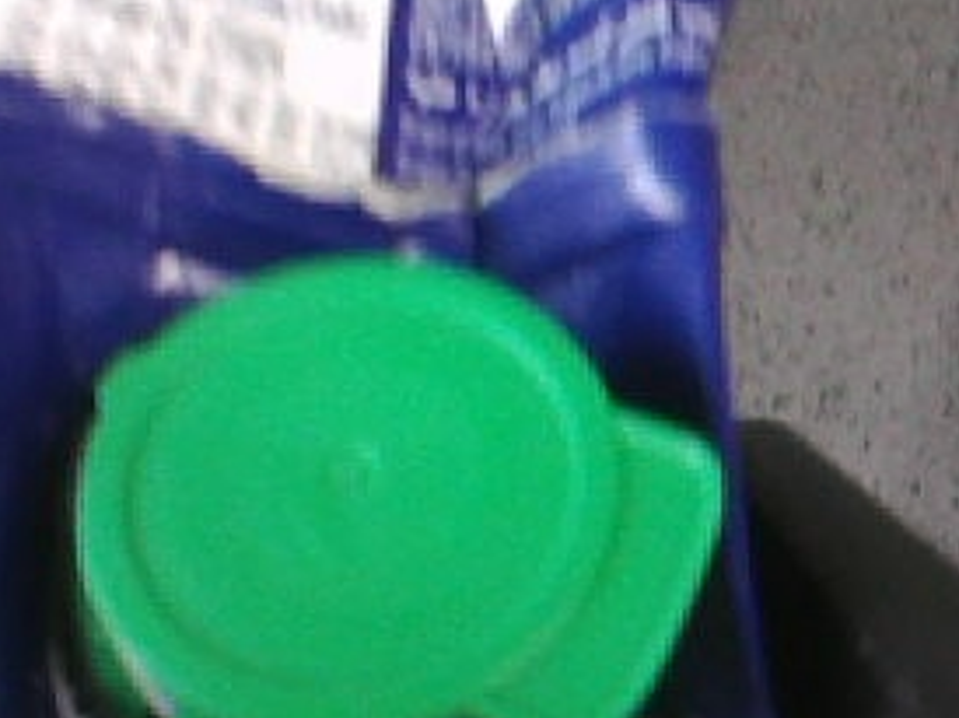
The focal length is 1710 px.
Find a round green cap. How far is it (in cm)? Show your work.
Position in the image: (383, 541)
Edges: (82, 485), (697, 582)
Size in pixels = √((697 − 82)² + (582 − 485)²) = 623 px
Actual size ≈ 2.9 cm
Distance from the camera = focal length × actual size / size in pixels = 1710 × 2.9 / 623 = 8.0 cm
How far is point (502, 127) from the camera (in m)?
0.096
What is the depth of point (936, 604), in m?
0.087
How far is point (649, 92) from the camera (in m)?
0.091
